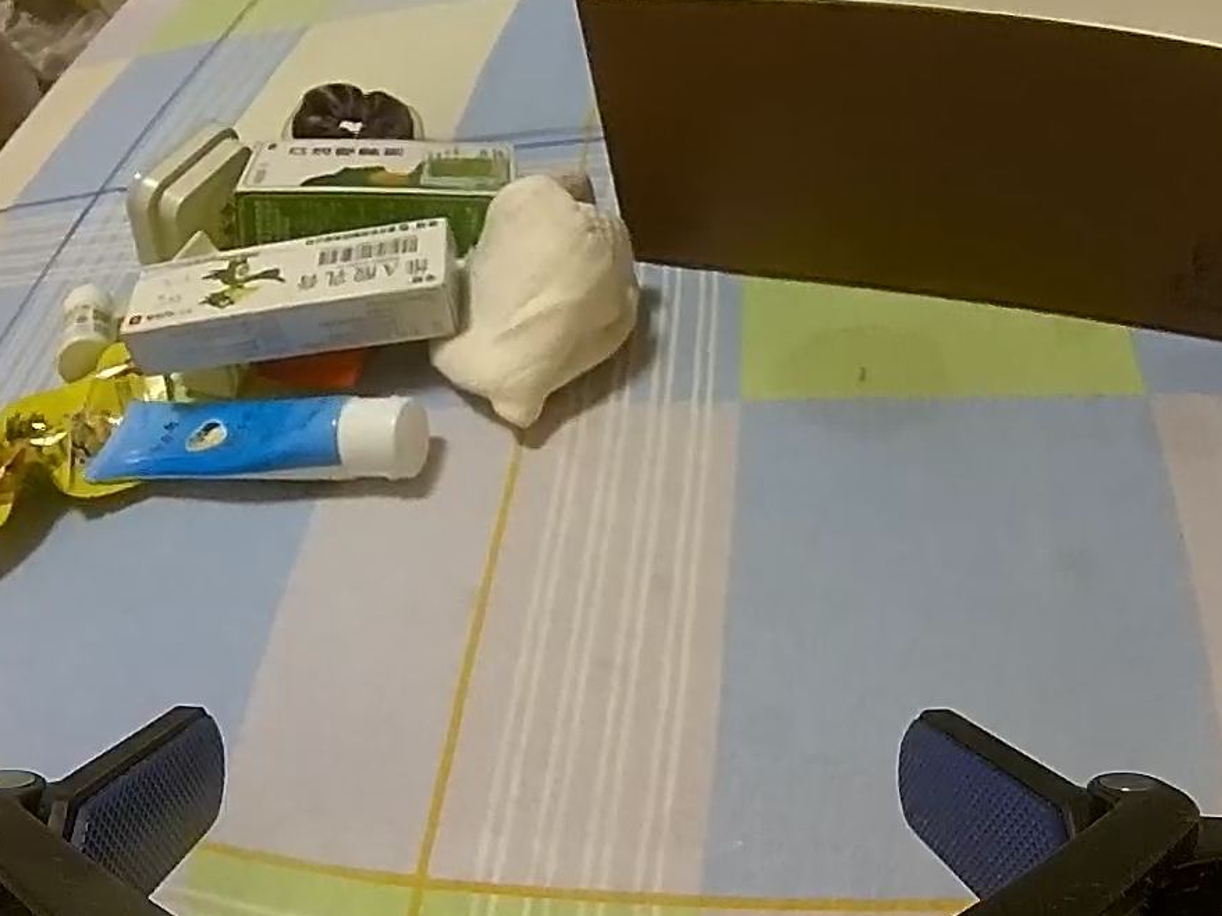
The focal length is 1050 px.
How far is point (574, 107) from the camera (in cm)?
50.5
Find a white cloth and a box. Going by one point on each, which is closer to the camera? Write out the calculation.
White cloth: pixel (551, 262), depth ≈ 34.9 cm
Box: pixel (1155, 81), depth ≈ 26.7 cm
Depths: 26.7 < 34.9
Closer: box
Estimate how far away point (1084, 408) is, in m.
0.33
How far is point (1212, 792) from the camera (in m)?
0.23
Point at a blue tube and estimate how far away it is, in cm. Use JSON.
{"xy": [242, 439], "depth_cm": 37.5}
